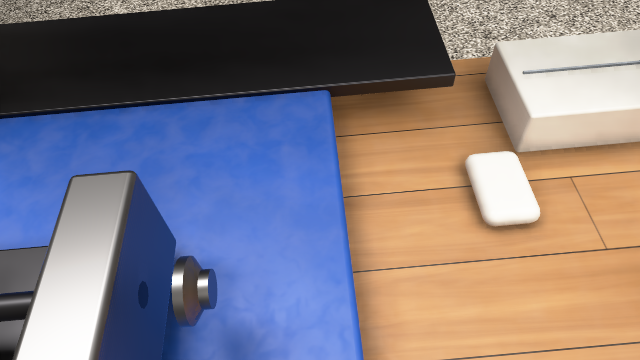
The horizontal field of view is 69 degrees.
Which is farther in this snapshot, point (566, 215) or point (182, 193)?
point (566, 215)

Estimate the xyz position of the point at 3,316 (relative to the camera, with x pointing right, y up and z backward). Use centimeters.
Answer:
(-31.0, -13.4, -45.6)

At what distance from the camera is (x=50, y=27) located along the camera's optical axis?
0.953 meters

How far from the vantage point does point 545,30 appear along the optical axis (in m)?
2.251

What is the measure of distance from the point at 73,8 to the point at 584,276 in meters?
2.799

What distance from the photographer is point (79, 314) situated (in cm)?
38.5

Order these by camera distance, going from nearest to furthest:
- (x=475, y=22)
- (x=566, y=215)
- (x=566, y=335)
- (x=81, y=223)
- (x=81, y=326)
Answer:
(x=81, y=326), (x=81, y=223), (x=566, y=335), (x=566, y=215), (x=475, y=22)

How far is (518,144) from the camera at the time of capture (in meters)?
0.818

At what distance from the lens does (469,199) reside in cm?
78.0

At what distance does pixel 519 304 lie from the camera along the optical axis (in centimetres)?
66.8

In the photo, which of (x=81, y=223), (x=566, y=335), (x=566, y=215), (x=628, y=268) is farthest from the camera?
(x=566, y=215)

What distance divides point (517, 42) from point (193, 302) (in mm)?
750

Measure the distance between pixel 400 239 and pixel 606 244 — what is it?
12.36 inches

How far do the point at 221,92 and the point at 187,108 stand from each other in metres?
0.064

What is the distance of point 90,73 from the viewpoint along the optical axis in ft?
2.813

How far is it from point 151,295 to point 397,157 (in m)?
0.501

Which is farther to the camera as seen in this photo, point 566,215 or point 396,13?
point 396,13

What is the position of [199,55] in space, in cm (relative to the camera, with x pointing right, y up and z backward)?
(-22.6, 23.3, -87.3)

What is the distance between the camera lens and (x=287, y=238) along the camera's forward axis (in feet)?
2.091

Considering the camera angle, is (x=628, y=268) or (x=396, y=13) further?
(x=396, y=13)

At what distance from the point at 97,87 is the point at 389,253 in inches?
23.13

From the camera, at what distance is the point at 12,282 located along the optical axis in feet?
1.882

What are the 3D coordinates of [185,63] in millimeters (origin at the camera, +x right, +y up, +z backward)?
(-248, 215, -861)
